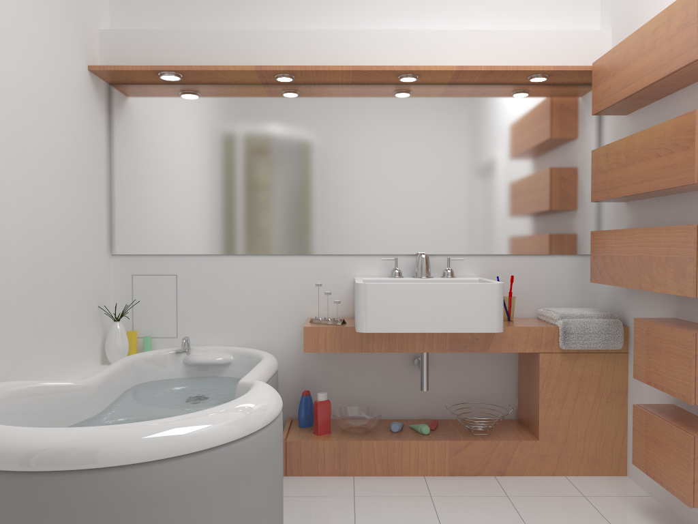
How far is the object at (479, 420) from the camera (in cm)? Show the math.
Opposite edges: (446, 408), (512, 408)
Physical span ≈ 32.6 cm
Apparent span = 512 − 446 = 66 px
Focal length ≈ 600 px
Distance = focal length × physical span / apparent span = 600 × 32.6 / 66 = 296.4 cm
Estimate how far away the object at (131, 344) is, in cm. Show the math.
Opposite edges: (131, 330), (132, 354)
Physical span ≈ 12.4 cm
Apparent span = √((132 − 131)² + (354 − 330)²) = 24 px
Distance = focal length × physical span / apparent span = 600 × 12.4 / 24 = 310.0 cm
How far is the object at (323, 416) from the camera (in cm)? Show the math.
Opposite edges: (322, 392), (322, 435)
Physical span ≈ 20.8 cm
Apparent span = 435 − 392 = 43 px
Distance = focal length × physical span / apparent span = 600 × 20.8 / 43 = 290.2 cm
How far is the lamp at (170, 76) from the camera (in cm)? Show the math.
Opposite edges: (158, 74), (182, 76)
Physical span ≈ 11.9 cm
Apparent span = √((182 − 158)² + (76 − 74)²) = 24 px
Distance = focal length × physical span / apparent span = 600 × 11.9 / 24 = 297.5 cm
